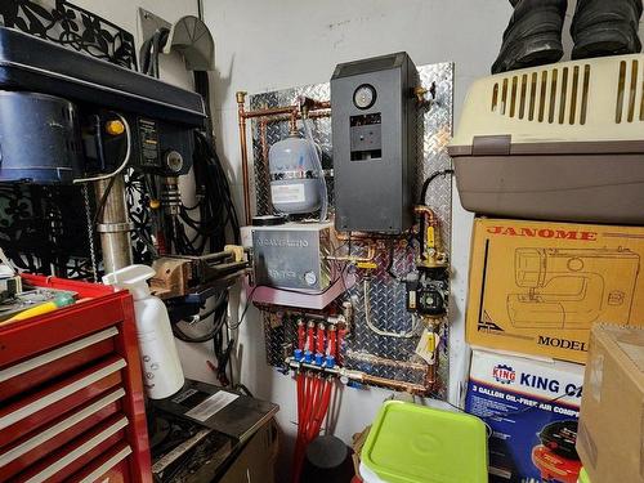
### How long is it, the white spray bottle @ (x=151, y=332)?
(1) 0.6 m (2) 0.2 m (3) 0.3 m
3

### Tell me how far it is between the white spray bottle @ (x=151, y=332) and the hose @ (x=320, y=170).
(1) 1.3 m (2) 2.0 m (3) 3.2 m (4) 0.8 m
4

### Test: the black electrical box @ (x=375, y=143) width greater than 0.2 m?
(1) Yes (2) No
1

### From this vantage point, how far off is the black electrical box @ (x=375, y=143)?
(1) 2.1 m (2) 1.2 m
2

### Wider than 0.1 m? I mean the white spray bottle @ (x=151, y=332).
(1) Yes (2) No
2

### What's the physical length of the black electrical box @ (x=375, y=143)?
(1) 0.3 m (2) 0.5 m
2

